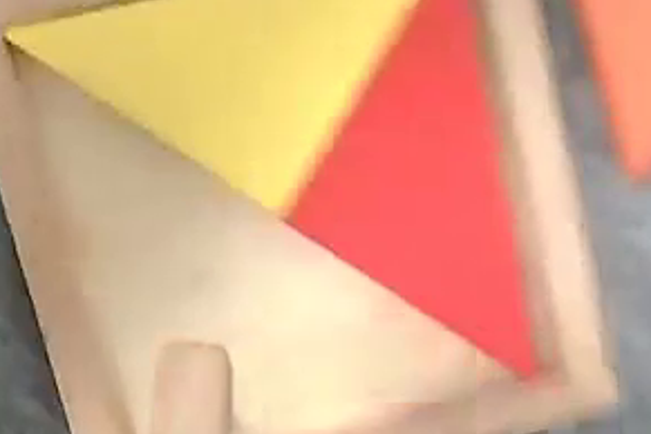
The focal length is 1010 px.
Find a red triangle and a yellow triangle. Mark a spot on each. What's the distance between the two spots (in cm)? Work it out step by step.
Red triangle: at (408, 197), depth ≈ 22.6 cm
Yellow triangle: at (242, 70), depth ≈ 22.1 cm
Gap across the image ≈ 4.6 cm
Depth gap = 22.6 − 22.1 = 0.5 cm
Straight-line distance = √(gap across the image² + depth gap²) = √(4.6² + 0.5²) = 4.6 cm
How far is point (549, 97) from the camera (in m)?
0.225
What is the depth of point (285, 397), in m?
0.235
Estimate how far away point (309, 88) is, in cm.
22.3
